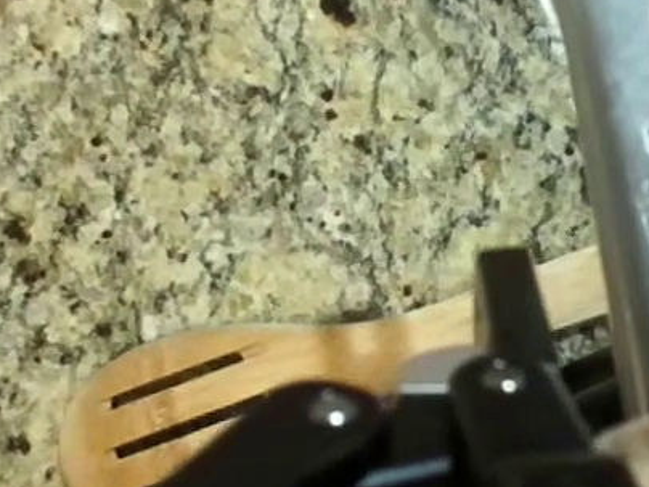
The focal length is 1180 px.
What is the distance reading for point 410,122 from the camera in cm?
37.5

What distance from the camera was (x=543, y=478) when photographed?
101 mm

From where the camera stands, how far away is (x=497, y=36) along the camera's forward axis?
1.227ft

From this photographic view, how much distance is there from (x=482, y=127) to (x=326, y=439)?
26.7 centimetres

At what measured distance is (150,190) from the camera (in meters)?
0.38

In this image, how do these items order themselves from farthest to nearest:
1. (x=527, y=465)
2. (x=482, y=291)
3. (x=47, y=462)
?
(x=47, y=462) > (x=482, y=291) > (x=527, y=465)

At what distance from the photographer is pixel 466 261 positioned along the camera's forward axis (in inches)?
14.49

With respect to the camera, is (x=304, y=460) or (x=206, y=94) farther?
(x=206, y=94)

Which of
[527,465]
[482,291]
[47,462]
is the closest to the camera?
[527,465]

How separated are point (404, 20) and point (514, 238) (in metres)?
0.08

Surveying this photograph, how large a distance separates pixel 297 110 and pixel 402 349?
0.277 ft

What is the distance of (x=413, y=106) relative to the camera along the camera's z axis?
0.38m

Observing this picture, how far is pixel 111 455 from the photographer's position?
372mm

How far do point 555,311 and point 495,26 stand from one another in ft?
0.31

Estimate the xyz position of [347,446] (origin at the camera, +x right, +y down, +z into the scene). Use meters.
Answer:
(0.002, 0.020, 0.114)

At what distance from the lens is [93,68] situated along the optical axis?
0.39 metres

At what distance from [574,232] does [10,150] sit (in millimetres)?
184

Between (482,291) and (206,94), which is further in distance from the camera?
(206,94)

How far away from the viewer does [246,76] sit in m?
0.38

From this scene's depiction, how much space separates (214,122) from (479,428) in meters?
0.28

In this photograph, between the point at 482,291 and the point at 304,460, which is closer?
the point at 304,460

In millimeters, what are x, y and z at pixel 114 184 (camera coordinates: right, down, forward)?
(-67, -19, 386)

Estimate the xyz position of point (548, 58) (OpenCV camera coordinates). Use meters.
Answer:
(0.072, -0.059, 0.371)
